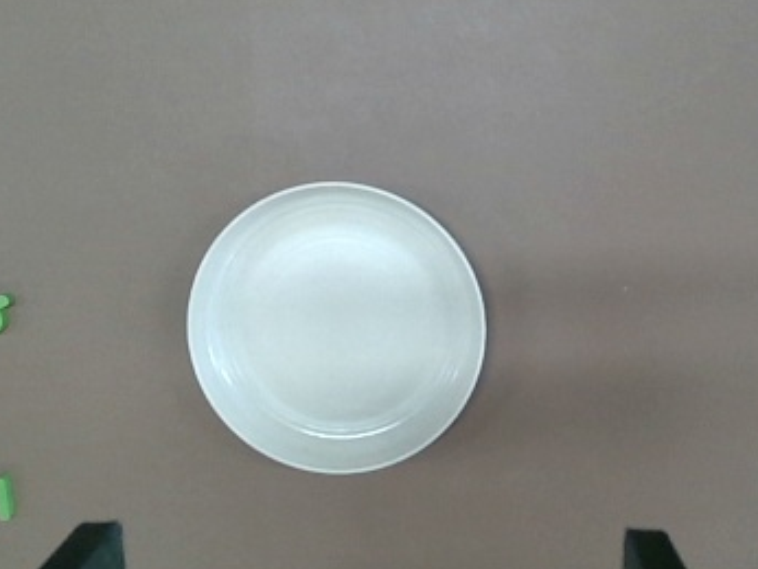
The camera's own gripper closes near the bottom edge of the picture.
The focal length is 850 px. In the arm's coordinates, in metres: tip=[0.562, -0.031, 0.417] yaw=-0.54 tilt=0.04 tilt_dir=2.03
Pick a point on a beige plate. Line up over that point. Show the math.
Beige plate: at (334, 327)
Where the gripper would land: (436, 268)
Error right in the picture ≈ -0.071 m
Error up in the picture ≈ -0.041 m
Picture right, in the arm's axes = (cos(yaw), sin(yaw)) = (cos(-0.54), sin(-0.54)) = (0.858, -0.514)
Picture up, in the arm's axes = (-sin(yaw), cos(yaw)) = (0.514, 0.858)
Move = error right × picture right + error up × picture up = -0.071 × (0.858, -0.514) + (-0.041) × (0.514, 0.858) = (-0.082, 0.001) m
New position = tip + move = (0.562, -0.031) + (-0.082, 0.001) = (0.480, -0.030) m
Distance to move = √((-0.082)² + 0.001²) = 0.082 m
Already lined up (within 0.02 m)? 0.082 ≥ 0.02, so no
